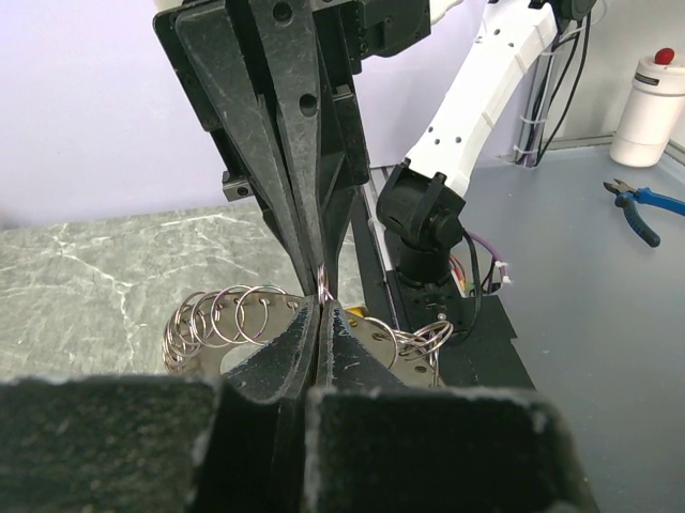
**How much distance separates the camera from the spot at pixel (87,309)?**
0.550 meters

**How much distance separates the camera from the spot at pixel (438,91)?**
0.685 meters

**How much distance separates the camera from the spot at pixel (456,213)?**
0.444 meters

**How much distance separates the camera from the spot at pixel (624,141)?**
0.696 meters

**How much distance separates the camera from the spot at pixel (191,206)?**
0.767 meters

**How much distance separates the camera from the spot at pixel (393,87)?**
0.672 meters

